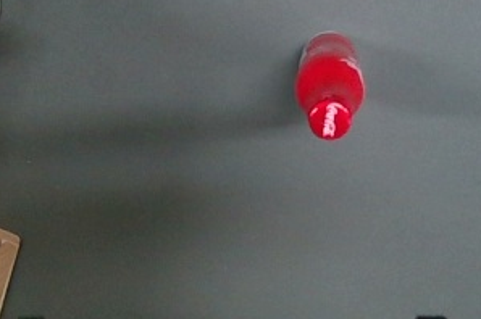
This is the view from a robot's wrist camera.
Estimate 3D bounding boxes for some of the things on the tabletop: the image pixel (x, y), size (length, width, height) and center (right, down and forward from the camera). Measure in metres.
1. red bottle: [330, 86], [0.046, 0.042, 0.188], [0.069, -0.068, 0.478] m

